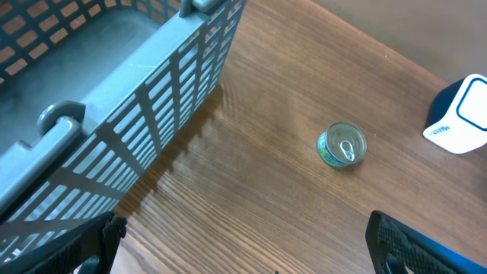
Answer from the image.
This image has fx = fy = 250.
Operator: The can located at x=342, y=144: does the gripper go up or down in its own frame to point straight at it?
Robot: Down.
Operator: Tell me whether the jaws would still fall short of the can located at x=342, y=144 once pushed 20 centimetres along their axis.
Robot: Yes.
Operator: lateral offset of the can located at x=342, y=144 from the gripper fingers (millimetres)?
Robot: 167 millimetres right.
